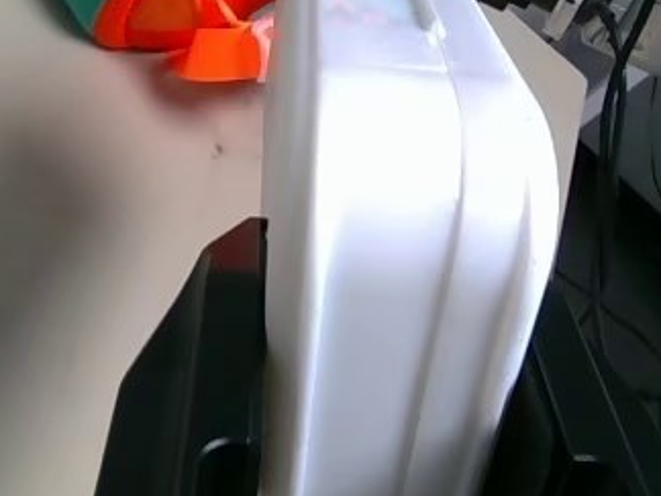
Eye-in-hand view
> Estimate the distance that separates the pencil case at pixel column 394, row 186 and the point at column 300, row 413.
The distance separating the pencil case at pixel column 394, row 186 and the point at column 300, row 413 is roughly 2.8 cm.
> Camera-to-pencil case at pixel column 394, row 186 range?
The estimated depth of the pencil case at pixel column 394, row 186 from the camera is 8.1 cm.
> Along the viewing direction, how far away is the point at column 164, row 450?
As far as I can tell, the point at column 164, row 450 is 8.0 cm from the camera.
